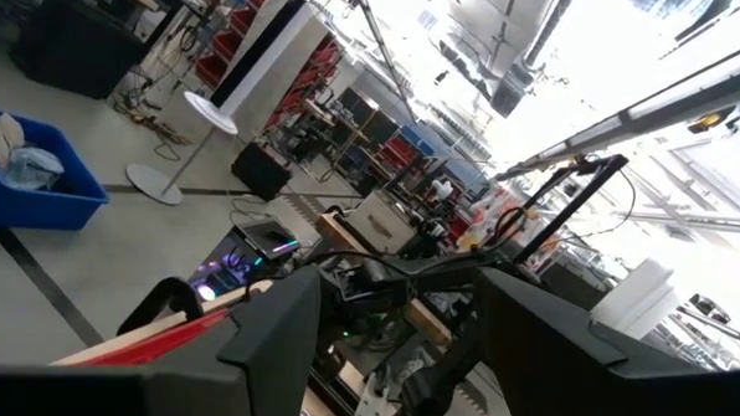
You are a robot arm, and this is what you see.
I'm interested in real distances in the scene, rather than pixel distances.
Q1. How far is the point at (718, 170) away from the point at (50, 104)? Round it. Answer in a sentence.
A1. Measured point to point, the point at (718, 170) and the point at (50, 104) are 5.0 m apart.

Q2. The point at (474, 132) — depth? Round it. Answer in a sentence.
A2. The point at (474, 132) is at a depth of 4.9 m.

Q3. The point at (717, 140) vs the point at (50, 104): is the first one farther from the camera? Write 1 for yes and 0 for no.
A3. 1

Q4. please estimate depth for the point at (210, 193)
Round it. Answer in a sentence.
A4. Along the camera's viewing axis, the point at (210, 193) is 3.1 m out.

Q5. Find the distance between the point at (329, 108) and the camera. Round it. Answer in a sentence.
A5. In camera coordinates, the point at (329, 108) has a depth of 5.2 m.

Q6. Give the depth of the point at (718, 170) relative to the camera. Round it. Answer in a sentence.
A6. In camera coordinates, the point at (718, 170) has a depth of 3.4 m.

